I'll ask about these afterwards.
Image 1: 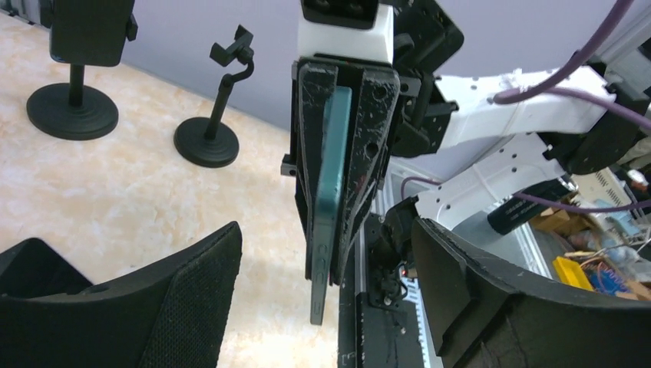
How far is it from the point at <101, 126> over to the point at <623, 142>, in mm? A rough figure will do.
701 mm
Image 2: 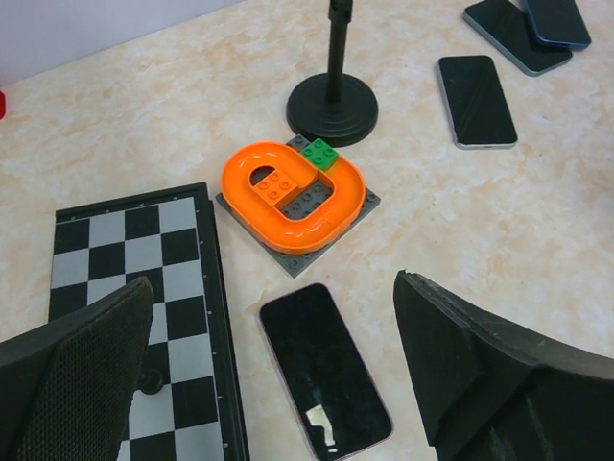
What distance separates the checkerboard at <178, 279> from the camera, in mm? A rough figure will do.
373 mm
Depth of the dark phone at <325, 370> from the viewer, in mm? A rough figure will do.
368 mm
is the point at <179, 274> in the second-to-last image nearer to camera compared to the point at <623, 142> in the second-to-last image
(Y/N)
Y
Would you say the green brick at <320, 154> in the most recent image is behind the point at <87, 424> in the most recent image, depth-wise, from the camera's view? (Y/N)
Y
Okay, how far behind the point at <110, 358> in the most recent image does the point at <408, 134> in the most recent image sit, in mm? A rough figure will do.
400 mm
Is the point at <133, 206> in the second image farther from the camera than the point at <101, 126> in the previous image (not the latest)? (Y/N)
N
